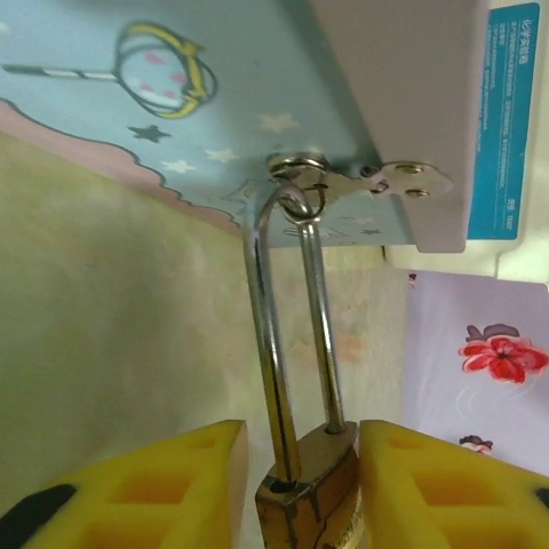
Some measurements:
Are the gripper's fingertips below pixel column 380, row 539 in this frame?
No.
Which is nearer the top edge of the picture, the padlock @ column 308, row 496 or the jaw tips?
The jaw tips are nearer the top of the picture than the padlock @ column 308, row 496.
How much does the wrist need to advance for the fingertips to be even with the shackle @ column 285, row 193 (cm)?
0.9cm from the fingertips.
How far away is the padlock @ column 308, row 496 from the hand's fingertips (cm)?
That's about 2.0cm.
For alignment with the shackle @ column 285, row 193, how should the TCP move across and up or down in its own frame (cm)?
It's 0.3cm left and 4.5cm up.
